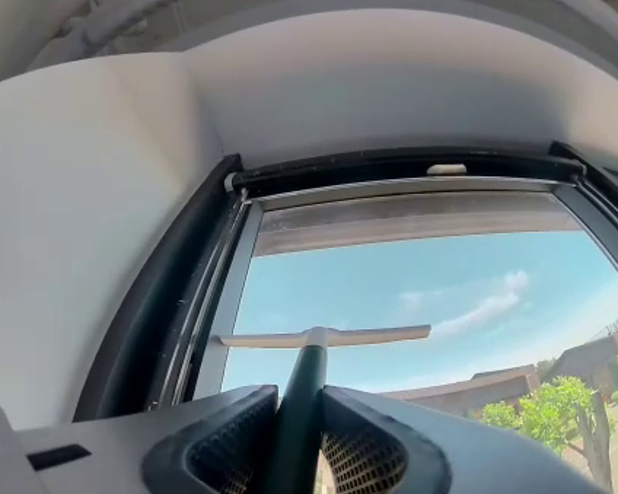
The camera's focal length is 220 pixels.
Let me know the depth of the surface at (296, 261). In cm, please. 42.4
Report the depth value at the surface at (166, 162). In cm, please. 31.1
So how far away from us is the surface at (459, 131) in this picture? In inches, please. 18.1
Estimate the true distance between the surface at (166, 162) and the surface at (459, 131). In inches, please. 24.5
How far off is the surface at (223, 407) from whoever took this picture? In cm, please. 6.7
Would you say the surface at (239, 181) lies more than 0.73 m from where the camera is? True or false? False
